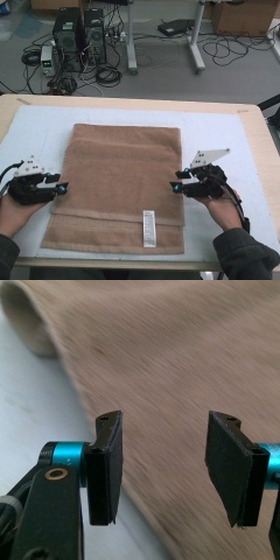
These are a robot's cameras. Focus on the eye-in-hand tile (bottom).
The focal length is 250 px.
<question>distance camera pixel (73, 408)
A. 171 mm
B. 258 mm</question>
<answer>A</answer>
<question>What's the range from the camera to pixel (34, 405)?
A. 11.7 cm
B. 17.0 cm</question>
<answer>B</answer>
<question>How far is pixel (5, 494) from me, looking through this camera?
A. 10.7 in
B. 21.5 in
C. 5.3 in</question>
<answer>C</answer>
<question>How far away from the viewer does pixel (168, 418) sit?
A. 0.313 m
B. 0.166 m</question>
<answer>B</answer>
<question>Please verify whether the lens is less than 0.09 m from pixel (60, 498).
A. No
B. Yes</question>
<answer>B</answer>
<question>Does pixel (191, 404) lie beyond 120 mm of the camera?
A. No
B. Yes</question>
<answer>B</answer>
